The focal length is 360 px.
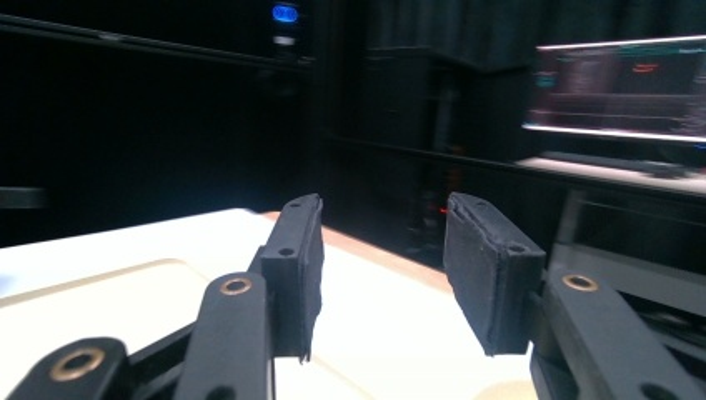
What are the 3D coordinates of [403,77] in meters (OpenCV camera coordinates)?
(0.228, -0.541, 1.604)

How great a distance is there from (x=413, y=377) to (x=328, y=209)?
1424mm

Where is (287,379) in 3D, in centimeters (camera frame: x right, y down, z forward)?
(-5.4, 14.8, 29.6)

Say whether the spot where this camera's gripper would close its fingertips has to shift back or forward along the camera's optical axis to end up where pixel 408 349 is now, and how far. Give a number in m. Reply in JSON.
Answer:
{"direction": "forward", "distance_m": 0.238}

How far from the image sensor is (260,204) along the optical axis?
4.897 feet

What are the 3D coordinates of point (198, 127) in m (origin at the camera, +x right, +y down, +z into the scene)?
(-0.533, -0.251, 1.256)

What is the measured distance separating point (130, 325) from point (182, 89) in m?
1.037

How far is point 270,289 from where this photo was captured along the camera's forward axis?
0.240 feet

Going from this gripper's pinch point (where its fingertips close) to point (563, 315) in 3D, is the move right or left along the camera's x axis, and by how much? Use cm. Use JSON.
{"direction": "right", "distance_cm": 2.6}

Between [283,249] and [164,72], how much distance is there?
4.237 feet

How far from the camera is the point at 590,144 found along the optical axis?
139.0 cm

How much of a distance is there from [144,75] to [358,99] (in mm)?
874

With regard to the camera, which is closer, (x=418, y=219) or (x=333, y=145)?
(x=333, y=145)

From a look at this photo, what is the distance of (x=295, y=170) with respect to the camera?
5.246 feet

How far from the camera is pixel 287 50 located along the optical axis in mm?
1460

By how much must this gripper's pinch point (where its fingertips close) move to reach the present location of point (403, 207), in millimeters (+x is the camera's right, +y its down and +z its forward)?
(236, 31, 1616)

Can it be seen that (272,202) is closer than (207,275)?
No

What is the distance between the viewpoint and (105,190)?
1085 mm

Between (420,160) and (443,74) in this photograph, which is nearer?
(420,160)

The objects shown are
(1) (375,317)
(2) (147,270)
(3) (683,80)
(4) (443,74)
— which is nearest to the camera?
(1) (375,317)

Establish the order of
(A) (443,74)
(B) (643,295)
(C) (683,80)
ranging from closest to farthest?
(C) (683,80)
(B) (643,295)
(A) (443,74)

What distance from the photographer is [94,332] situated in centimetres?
33.9

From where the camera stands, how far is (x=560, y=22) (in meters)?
1.421

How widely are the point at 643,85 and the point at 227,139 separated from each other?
1496mm

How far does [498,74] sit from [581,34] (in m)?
0.330

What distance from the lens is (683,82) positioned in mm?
1187

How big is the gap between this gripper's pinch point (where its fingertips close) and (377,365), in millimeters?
257
